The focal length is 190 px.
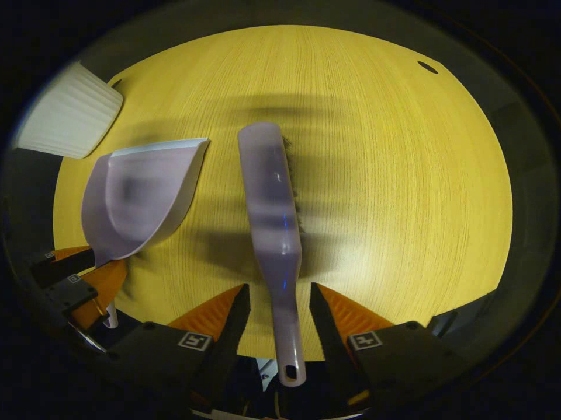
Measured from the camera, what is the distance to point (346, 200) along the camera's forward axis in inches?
6.85

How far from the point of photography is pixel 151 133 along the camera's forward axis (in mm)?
193

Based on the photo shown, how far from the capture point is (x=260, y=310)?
175 millimetres

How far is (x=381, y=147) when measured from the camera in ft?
0.568

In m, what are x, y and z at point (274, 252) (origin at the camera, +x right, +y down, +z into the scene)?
(-0.004, 0.034, 0.130)

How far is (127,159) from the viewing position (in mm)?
193

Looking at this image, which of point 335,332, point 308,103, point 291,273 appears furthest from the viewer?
point 308,103

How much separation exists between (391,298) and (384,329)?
0.125 metres

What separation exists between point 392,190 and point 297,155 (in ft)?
0.353

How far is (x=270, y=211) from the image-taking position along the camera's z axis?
0.132 m

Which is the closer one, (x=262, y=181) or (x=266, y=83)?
(x=262, y=181)

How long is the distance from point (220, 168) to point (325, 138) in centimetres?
11.5

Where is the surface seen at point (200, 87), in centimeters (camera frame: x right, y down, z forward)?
(-11.0, -19.9, 19.2)

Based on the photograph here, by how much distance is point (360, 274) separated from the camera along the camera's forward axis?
0.554ft

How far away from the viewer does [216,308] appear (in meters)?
0.102

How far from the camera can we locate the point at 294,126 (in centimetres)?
18.1

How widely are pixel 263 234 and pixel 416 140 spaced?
219mm

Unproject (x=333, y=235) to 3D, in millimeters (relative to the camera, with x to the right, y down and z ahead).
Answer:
(52, 28, 174)

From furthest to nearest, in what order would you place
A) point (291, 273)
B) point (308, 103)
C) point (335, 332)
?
point (308, 103) → point (291, 273) → point (335, 332)

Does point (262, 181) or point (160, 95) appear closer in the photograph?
point (262, 181)

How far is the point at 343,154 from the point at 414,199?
97 millimetres

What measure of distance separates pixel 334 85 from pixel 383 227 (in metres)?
0.202

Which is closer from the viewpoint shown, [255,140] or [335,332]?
[335,332]
